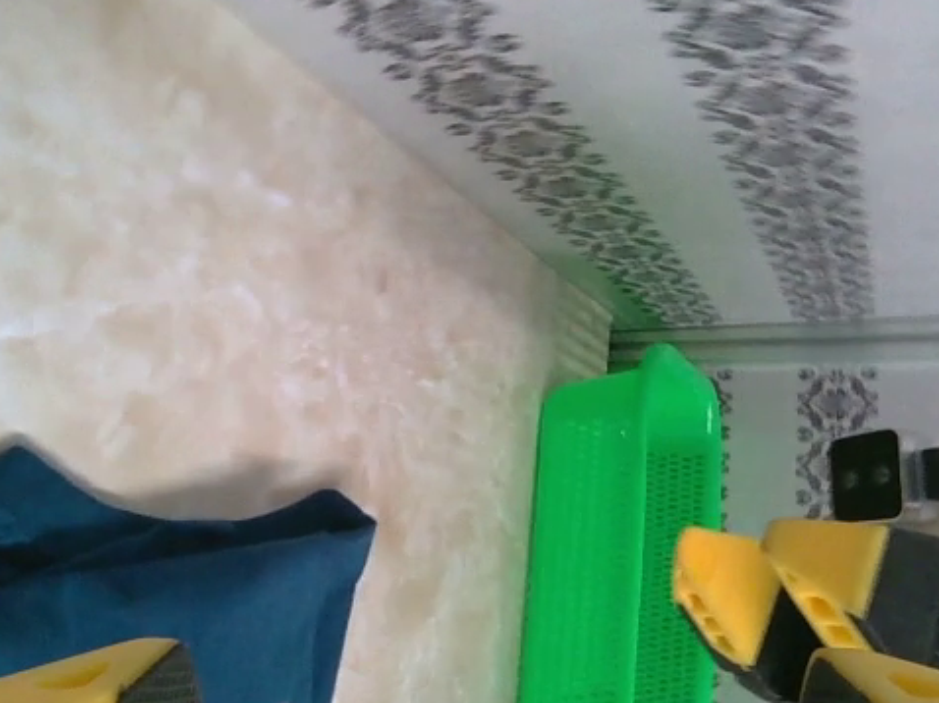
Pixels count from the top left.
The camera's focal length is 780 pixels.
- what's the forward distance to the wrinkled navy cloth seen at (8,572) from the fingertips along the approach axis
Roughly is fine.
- 5 in.
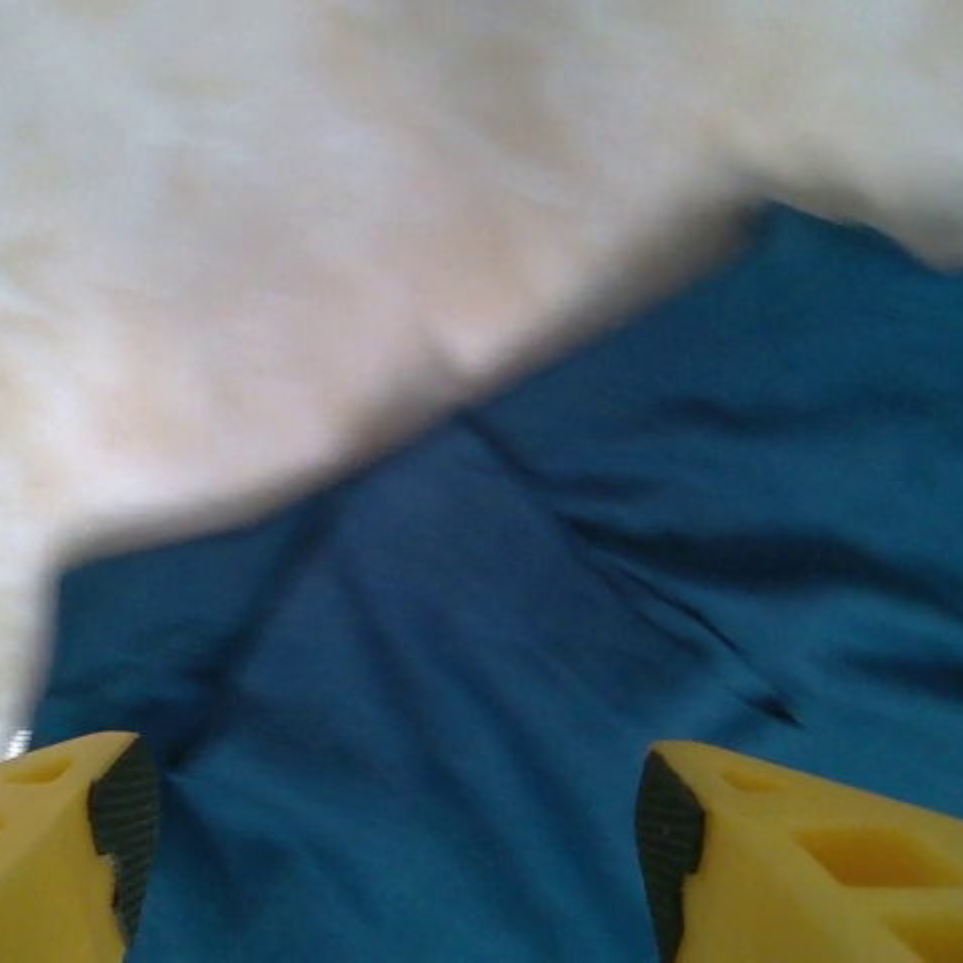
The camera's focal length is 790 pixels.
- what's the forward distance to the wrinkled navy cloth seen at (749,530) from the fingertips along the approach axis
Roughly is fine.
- 4 in.
